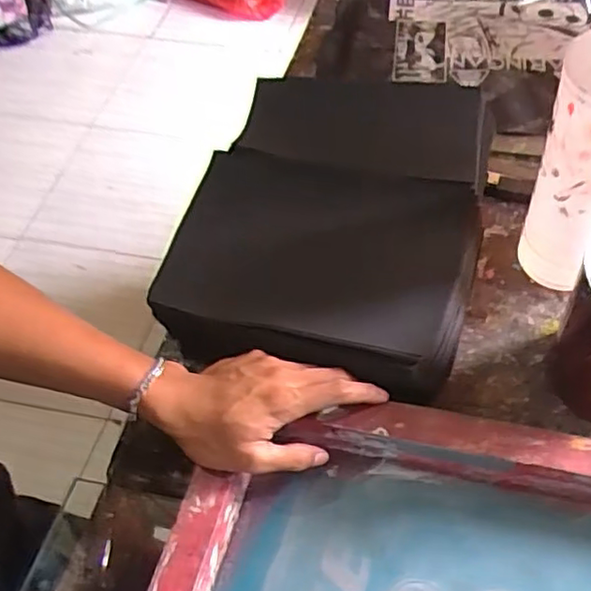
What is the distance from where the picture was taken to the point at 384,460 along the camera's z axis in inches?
18.80

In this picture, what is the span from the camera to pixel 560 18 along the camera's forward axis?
0.78m

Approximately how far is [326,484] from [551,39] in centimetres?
60.6

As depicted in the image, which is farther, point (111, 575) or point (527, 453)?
point (111, 575)

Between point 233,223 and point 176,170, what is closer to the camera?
point 233,223

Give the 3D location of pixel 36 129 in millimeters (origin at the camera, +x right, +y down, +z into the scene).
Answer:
(-633, -402, 1741)

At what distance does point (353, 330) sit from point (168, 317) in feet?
0.50

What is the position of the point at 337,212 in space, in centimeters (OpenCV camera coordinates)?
(4.0, -7.2, 56.4)

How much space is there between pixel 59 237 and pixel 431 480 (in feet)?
4.25

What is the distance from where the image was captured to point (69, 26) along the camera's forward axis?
199.1cm

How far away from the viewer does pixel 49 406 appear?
125.3cm

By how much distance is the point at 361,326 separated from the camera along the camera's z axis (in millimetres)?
475

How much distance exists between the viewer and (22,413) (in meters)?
1.26

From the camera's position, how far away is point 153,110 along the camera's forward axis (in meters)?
1.79

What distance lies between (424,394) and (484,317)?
11.2 centimetres

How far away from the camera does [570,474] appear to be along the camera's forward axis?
0.41 metres

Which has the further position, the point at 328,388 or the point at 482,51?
the point at 482,51

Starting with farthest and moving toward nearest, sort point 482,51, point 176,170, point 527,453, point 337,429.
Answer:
point 176,170 > point 482,51 > point 337,429 > point 527,453

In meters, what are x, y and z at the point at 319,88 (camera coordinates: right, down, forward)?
(0.028, -0.201, 0.647)

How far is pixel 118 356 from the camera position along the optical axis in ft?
1.49

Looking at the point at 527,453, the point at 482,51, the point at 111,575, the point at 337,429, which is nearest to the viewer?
the point at 527,453

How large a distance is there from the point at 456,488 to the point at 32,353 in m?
0.32

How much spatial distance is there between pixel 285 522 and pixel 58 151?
147.3cm
